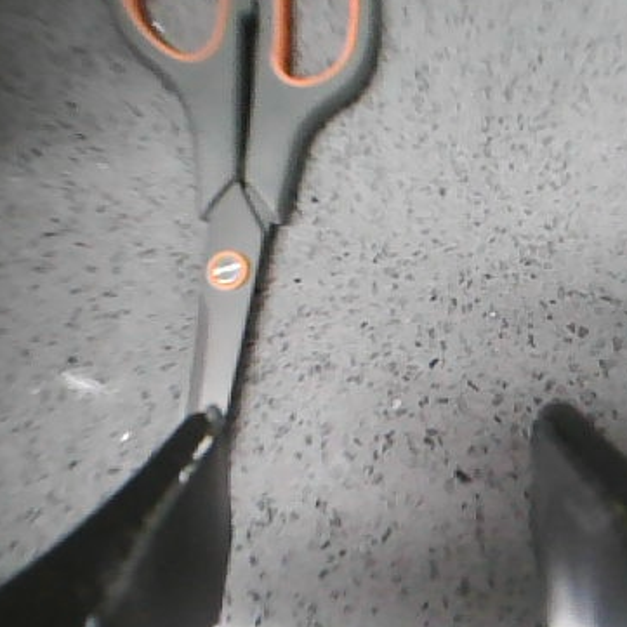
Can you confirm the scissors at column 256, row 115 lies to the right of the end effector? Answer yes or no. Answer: no
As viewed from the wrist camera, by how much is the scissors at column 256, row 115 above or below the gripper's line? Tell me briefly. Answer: Jog 20 millimeters up.
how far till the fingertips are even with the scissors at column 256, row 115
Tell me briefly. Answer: 132 millimeters.
